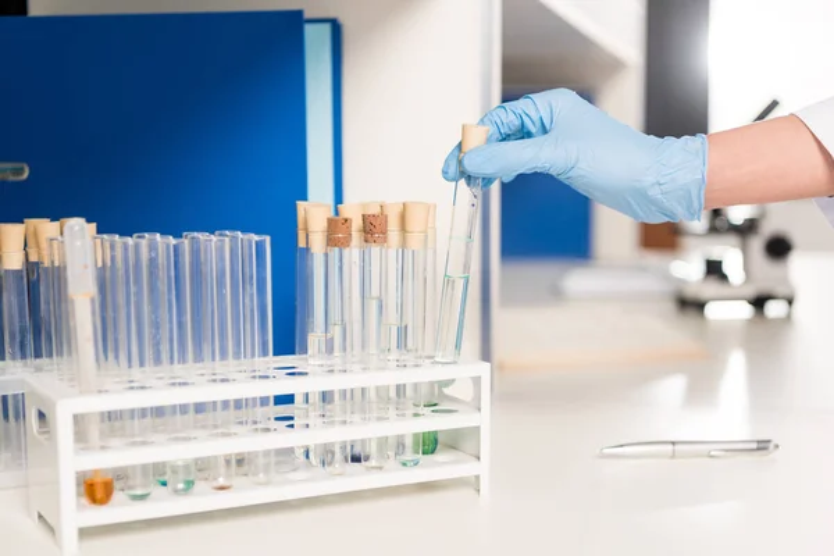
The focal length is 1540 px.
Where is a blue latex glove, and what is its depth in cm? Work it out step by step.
Position in the image: (591, 156)
Endpoints: (458, 145), (705, 181)
Span in the image = sqrt((705 - 458)^2 + (181 - 145)^2) = 250 px
Real span: about 16.8 cm
Distance from the camera = focal length * real span / span in the image = 1540 * 16.8 / 250 = 103.5 cm
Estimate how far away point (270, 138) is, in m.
1.433
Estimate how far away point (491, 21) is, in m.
1.433
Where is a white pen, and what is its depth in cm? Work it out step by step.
Position in the image: (690, 449)
Endpoints: (599, 451), (777, 448)
Span in the image = sqrt((777 - 599)^2 + (451 - 448)^2) = 178 px
Real span: about 13.1 cm
Distance from the camera = focal length * real span / span in the image = 1540 * 13.1 / 178 = 113.3 cm
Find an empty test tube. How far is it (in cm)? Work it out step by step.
Position in the image: (135, 352)
Endpoints: (129, 238), (141, 499)
Span in the image = sqrt((141 - 129)^2 + (499 - 238)^2) = 261 px
Real span: about 16.4 cm
Distance from the camera = focal length * real span / span in the image = 1540 * 16.4 / 261 = 96.8 cm
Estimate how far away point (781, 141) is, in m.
1.051
